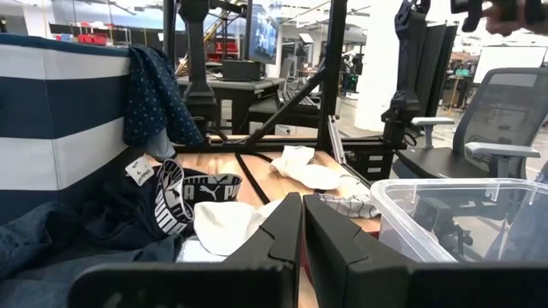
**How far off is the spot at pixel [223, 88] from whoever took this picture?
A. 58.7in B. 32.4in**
A

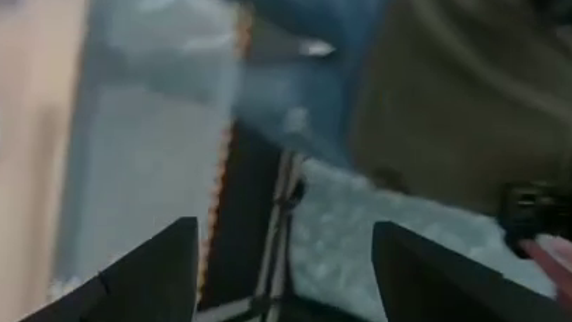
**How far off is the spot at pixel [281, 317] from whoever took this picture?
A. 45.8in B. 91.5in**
B

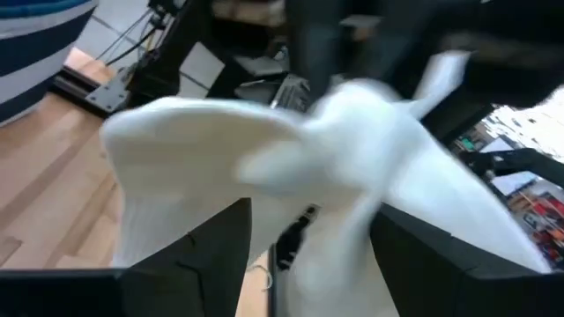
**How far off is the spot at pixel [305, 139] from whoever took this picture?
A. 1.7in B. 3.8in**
B

